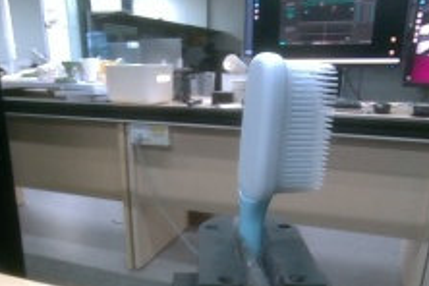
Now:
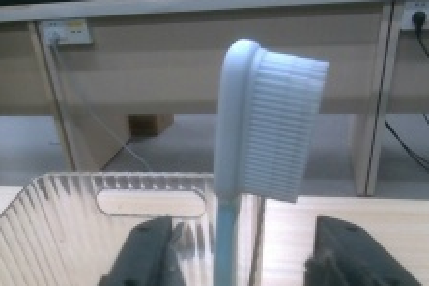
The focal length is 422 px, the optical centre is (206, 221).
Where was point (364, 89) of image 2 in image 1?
[419, 218]
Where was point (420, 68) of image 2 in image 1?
out of view
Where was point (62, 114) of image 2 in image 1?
[132, 202]
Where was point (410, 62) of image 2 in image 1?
out of view
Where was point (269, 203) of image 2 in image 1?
out of view
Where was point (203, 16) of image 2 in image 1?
hidden
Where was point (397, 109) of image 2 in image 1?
out of view
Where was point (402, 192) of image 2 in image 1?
out of view
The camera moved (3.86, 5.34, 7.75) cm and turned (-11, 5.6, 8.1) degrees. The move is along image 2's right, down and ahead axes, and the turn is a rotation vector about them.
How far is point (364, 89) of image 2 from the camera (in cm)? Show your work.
Same point in image 1: (419, 218)
Lens distortion: small
With the camera's turn undone = (419, 218) rotated by (11, -5.6, -8.1) degrees = (366, 111)
Shift in y = 111 - 89 = 22 px
Pixels from centre = 111 - 221 = -110 px
Depth = (focal length · move down - pixels from centre · move ahead) / shift = (422 · 5.34 - (-110) · 7.75) / 22 = (2253.48 - (-852.5)) / 22 = 3105.98 / 22 = 141.2 cm
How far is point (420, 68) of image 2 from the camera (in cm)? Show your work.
Same point in image 1: out of view, so can't triangulate
Estimated depth ≈ 130.9 cm
